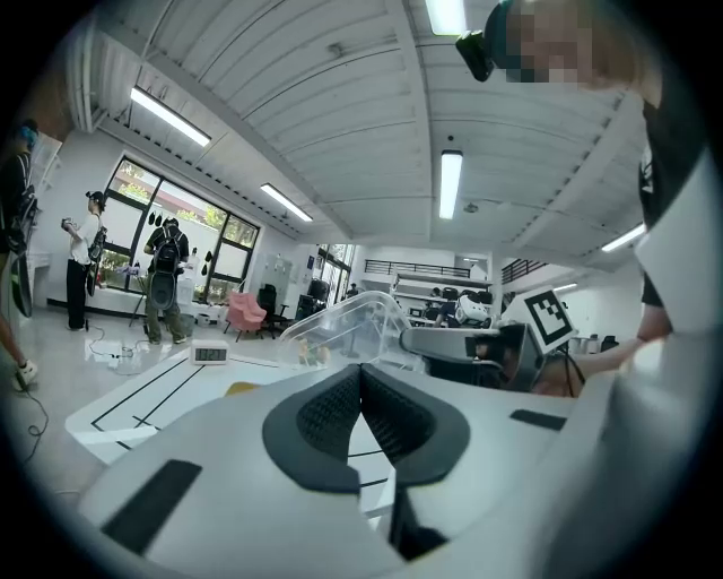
<question>Tell me the distance from the viewpoint to pixel (414, 145).</question>
<answer>1.54 m.</answer>
<question>Tell me the distance from the viewpoint to pixel (282, 149).</question>
<answer>1.86 m.</answer>
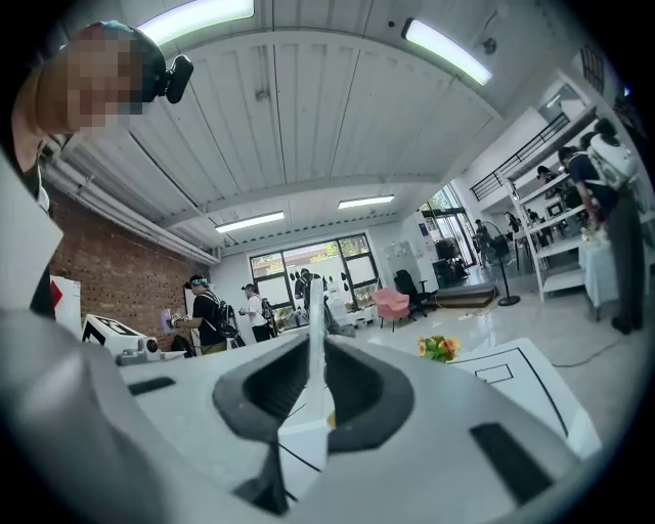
<question>Tell me the distance from the viewpoint to pixel (183, 290).</question>
<answer>2.55 m.</answer>
<question>Tell me the distance from the viewpoint to pixel (344, 312).</question>
<answer>3.49 m.</answer>
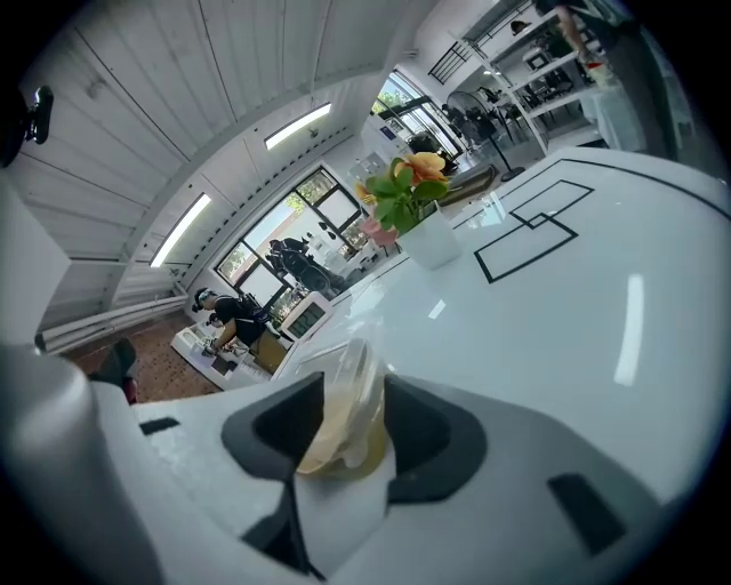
<question>Tell me the distance from the viewpoint to pixel (340, 165).</question>
<answer>3.53 m.</answer>
<question>Tell me the distance from the viewpoint to pixel (394, 311).</question>
<answer>0.24 m.</answer>
